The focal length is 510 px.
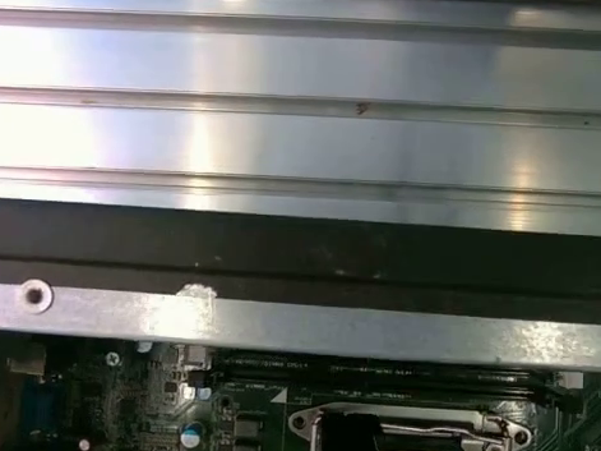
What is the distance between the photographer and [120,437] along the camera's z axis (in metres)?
0.22

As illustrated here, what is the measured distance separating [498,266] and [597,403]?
0.616ft

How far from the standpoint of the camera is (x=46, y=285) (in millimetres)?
72

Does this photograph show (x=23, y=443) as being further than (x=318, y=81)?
No

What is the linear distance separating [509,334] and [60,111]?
0.824ft

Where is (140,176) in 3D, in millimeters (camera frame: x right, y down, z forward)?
(-79, -24, 255)

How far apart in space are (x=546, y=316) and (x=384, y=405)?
6.28 inches

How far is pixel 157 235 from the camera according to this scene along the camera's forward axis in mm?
71

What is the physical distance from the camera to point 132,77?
0.26 metres

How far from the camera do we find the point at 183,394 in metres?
0.22

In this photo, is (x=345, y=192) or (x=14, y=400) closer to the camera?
(x=14, y=400)

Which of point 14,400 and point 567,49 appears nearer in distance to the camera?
point 14,400

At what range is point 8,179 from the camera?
0.25m

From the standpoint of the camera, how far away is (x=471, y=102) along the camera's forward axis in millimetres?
250

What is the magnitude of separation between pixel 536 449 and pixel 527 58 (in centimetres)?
18.4

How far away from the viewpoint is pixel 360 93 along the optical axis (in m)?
0.25

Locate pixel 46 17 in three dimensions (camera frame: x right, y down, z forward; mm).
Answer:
(-127, -104, 259)

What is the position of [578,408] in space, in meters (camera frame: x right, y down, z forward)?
(0.120, 0.079, 0.210)

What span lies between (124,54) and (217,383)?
0.17m

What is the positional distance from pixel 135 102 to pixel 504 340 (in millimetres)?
234

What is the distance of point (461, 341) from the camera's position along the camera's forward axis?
0.07 meters
